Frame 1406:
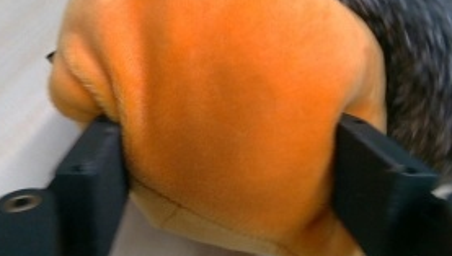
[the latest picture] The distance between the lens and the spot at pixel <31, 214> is 59 millimeters.
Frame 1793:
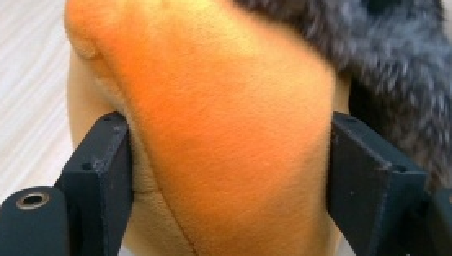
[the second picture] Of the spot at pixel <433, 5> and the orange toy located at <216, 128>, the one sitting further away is the spot at pixel <433, 5>.
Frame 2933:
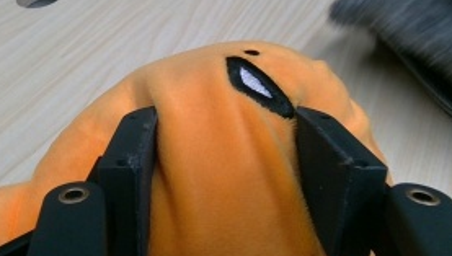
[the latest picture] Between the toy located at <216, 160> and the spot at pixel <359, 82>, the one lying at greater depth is the spot at pixel <359, 82>.
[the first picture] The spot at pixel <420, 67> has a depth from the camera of 103 millimeters.
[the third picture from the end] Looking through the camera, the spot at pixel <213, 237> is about 100 millimeters away.
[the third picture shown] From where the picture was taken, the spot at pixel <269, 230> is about 89 millimeters away.
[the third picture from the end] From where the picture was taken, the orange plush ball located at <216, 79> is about 79 millimeters away.
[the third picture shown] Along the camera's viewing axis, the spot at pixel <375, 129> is 242 millimeters out.
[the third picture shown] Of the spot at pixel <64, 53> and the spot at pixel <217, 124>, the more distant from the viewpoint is the spot at pixel <64, 53>.
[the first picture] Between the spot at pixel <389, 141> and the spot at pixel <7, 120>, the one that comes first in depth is the spot at pixel <389, 141>.
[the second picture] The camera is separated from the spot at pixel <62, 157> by 212 millimeters.
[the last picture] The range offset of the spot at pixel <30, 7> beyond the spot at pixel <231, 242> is 244 millimeters.
